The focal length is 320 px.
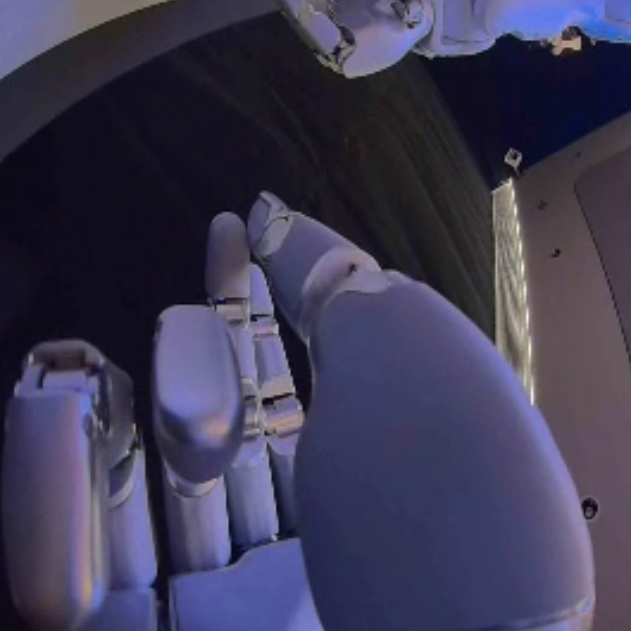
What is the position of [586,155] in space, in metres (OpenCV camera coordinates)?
(2.047, -1.028, 1.798)

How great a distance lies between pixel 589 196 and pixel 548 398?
128.0cm

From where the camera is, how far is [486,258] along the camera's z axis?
1926 millimetres

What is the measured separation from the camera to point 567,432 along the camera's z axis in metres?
1.076

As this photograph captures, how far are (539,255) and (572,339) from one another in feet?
2.004

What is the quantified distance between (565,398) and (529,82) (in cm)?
197.4

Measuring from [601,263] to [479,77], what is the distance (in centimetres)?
142.0

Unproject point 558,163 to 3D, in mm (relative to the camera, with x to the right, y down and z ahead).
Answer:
(1908, -1015, 1997)

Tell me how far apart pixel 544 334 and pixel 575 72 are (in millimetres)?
1831

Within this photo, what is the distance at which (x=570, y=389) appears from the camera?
3.815 ft

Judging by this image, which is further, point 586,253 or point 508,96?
point 508,96

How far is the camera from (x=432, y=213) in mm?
1433

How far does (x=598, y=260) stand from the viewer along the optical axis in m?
1.349

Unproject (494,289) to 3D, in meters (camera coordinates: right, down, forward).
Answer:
(1.175, -0.154, 1.906)

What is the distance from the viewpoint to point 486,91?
203.6cm

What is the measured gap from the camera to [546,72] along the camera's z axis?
1807mm

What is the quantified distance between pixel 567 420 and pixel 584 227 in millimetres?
1087

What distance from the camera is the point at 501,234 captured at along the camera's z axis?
2.096 m

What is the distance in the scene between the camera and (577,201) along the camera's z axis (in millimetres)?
1677
